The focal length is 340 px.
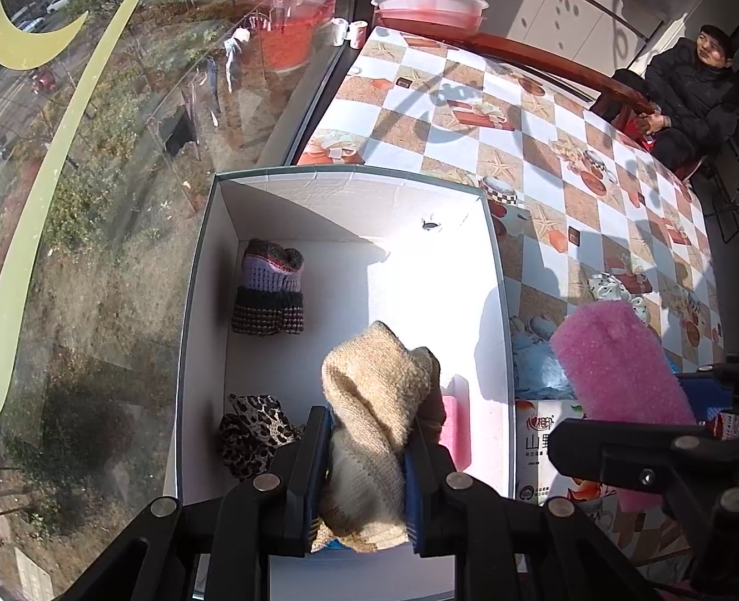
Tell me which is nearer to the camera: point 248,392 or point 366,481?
point 366,481

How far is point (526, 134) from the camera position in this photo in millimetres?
424

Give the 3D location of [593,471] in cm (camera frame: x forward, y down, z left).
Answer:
(7.5, 4.8, -6.6)

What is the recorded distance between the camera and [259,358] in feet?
0.90

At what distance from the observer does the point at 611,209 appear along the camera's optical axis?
0.41 m

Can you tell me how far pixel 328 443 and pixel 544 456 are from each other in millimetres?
205

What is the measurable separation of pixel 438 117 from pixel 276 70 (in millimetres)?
1015

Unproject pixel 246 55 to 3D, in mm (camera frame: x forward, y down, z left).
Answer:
(1127, -1070, 511)

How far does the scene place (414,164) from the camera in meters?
0.37

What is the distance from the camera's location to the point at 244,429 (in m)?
0.21

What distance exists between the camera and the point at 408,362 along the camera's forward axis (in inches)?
3.98

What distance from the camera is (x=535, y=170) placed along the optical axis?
401 millimetres

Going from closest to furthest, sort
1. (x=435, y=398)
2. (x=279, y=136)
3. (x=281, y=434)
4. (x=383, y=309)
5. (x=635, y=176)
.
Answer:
(x=435, y=398) < (x=281, y=434) < (x=383, y=309) < (x=635, y=176) < (x=279, y=136)

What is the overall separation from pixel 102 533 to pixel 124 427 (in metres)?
0.45

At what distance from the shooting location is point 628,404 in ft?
0.25

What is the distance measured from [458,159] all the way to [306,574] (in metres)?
0.44

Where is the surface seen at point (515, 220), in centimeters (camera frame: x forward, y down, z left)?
(36.5, -9.6, -16.8)

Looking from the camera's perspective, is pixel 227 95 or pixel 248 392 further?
pixel 227 95

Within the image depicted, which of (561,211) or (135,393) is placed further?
(135,393)

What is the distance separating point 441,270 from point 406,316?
5.9 centimetres

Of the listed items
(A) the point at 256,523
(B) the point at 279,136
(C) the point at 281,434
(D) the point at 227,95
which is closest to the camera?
(A) the point at 256,523

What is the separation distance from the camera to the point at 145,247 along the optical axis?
1.05m

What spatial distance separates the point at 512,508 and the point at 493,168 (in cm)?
40.4
